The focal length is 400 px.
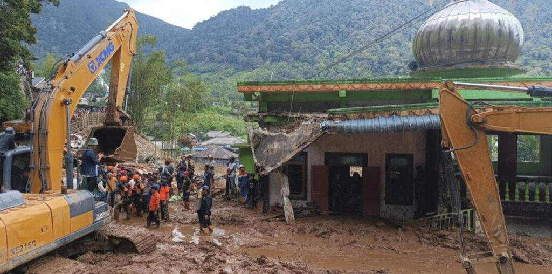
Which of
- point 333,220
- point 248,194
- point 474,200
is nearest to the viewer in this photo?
point 474,200

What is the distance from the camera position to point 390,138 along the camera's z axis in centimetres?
1270

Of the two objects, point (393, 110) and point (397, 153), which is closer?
point (393, 110)

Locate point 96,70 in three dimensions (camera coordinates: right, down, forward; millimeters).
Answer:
(-4653, -1723, 10352)

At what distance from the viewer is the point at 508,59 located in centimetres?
1382

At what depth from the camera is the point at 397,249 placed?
31.6 ft

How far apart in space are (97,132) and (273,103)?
28.1 feet

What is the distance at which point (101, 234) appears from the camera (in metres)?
8.33

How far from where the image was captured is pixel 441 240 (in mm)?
10195

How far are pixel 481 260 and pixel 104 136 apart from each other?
15795 mm

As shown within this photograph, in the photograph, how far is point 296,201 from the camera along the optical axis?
13.4 m

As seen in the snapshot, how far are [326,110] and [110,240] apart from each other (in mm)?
7704

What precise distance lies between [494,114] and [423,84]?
5613 millimetres

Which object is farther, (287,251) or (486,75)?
(486,75)

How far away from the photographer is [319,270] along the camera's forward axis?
8039mm

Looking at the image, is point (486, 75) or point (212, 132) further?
point (212, 132)

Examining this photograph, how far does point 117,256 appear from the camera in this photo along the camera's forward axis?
8.27 metres

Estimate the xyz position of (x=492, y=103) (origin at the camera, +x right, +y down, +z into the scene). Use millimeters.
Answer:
(4848, -753, 8938)

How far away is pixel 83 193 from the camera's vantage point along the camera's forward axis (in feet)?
24.5

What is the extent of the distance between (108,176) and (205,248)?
17.3 feet

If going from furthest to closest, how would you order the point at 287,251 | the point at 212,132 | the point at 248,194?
the point at 212,132, the point at 248,194, the point at 287,251

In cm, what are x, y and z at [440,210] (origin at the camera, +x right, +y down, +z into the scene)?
(462, 207, 1127)

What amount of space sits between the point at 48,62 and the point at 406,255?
57631mm
